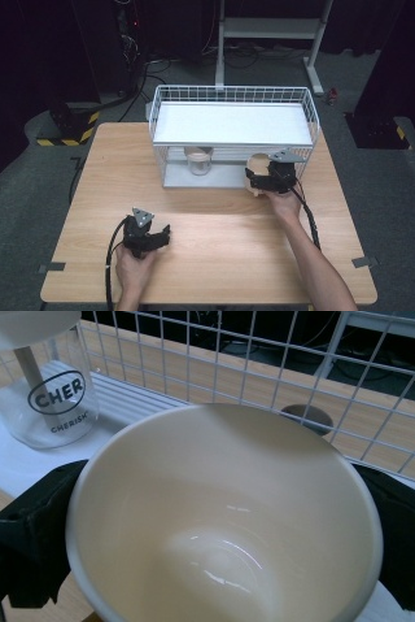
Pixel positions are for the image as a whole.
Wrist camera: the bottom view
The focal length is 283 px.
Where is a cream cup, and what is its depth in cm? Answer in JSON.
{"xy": [221, 518], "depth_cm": 12.0}
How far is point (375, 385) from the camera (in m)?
1.504
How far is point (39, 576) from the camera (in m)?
0.066
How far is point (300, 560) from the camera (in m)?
0.094
